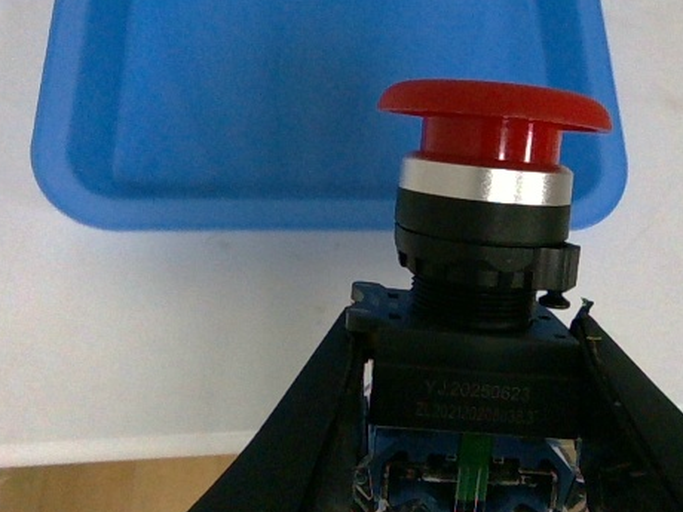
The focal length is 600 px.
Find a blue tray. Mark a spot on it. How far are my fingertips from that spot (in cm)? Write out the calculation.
Where the fingertips would meet: pixel (455, 310), depth ≈ 10.2 cm
Blue tray: pixel (220, 64), depth ≈ 29.2 cm
Ahead = object depth - fingertip depth = 29.2 - 10.2 = 19.0 cm
Right of the fingertips ≈ -9.9 cm
Down from the fingertips ≈ -8.1 cm
Straight-line distance = sqrt(ahead^2 + right^2 + down^2) = sqrt(19.0^2 + (-9.9)^2 + (-8.1)^2) = 22.9 cm
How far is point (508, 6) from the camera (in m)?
0.33
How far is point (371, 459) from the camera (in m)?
0.09
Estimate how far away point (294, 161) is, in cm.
28.4
